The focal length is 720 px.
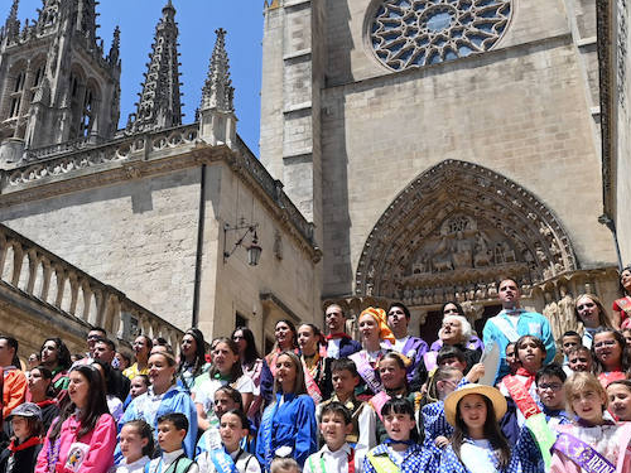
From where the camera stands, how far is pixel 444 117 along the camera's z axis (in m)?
20.5

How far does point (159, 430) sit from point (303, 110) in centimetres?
1744

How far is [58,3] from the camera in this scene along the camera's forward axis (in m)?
37.9

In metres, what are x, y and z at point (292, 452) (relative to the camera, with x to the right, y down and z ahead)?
(-0.15, 1.24, 4.12)

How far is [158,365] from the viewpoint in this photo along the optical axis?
4824 millimetres

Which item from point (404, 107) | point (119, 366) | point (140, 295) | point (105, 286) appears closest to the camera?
point (119, 366)

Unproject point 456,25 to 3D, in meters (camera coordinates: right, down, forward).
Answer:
(4.08, -6.24, 21.97)

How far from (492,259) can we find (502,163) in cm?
257

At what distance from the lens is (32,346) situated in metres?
9.38

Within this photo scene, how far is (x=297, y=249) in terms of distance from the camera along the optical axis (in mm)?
17313

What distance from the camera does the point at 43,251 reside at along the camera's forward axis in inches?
398

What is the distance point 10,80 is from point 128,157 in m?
26.0

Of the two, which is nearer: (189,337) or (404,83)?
(189,337)

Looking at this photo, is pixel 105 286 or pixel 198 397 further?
pixel 105 286

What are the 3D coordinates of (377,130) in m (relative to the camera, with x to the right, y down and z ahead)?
(1.70, -3.02, 20.99)

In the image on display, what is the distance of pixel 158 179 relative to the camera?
1368 cm

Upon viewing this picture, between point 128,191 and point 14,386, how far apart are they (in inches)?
349

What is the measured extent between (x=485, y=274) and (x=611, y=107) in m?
5.50

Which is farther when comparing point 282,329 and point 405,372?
point 282,329

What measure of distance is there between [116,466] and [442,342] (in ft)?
8.14

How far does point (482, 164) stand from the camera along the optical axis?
19.7 m

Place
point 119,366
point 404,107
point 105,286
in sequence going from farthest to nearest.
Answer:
point 404,107, point 105,286, point 119,366

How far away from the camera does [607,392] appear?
3.65m
